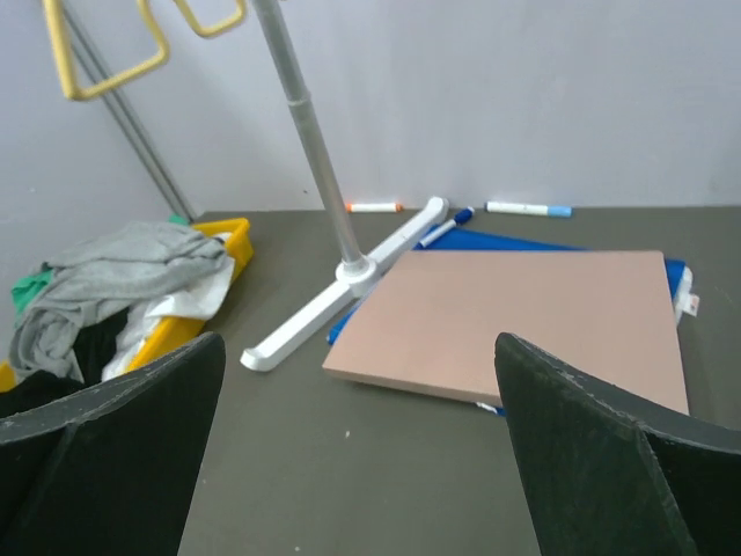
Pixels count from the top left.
- Is the gripper situated to the left of the brown board at column 593, row 307?
- yes
- Imagine someone sliding the brown board at column 593, row 307 over to the yellow bar at column 73, row 92. Right or left, in the image?
- left
- vertically in the picture, does the brown board at column 593, row 307 go down or up to reach the yellow bar at column 73, row 92?
- up
- Which way does the brown board at column 593, row 307 need to move relative to the camera to reach the yellow bar at column 73, row 92, farther or closer?
- closer
